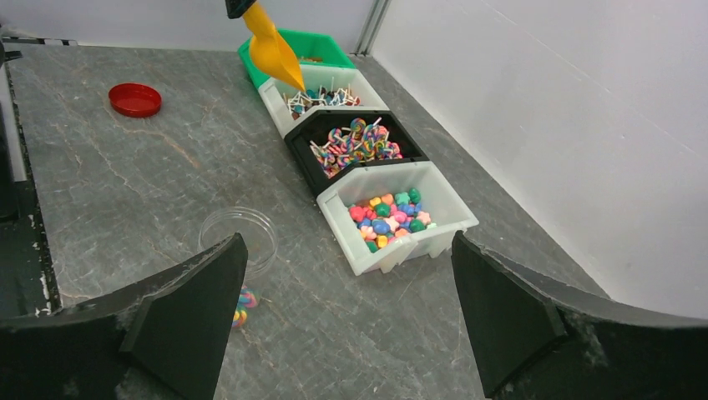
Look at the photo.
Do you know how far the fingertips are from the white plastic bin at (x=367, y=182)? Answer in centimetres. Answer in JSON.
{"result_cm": 34.2}
